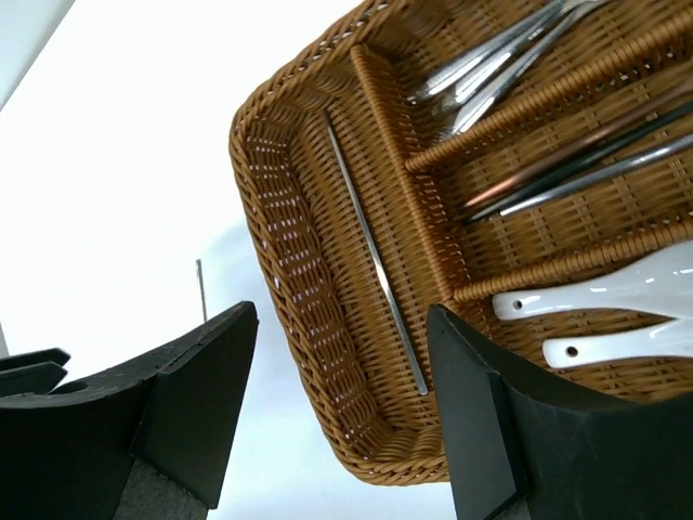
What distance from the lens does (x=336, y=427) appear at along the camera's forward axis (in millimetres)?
300

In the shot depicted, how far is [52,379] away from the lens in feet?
0.883

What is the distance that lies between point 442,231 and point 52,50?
60.9 centimetres

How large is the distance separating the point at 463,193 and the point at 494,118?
0.240 feet

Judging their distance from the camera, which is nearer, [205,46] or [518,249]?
[518,249]

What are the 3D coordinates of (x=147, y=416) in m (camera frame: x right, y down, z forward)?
(-0.036, 0.028, 0.073)

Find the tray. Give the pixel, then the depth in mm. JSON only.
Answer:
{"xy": [282, 271], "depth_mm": 316}

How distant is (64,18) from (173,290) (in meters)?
0.396

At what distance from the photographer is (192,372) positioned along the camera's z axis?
0.092 m

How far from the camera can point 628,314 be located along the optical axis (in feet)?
0.812

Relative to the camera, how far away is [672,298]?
0.226m

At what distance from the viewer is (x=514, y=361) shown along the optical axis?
92 mm

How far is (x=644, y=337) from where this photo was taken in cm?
23.6

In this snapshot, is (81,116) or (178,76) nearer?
(178,76)

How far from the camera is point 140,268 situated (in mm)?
505

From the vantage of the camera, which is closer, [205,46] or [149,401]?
[149,401]

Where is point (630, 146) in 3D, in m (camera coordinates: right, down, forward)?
(0.157, -0.063, 0.239)

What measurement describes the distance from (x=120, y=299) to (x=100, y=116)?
230mm
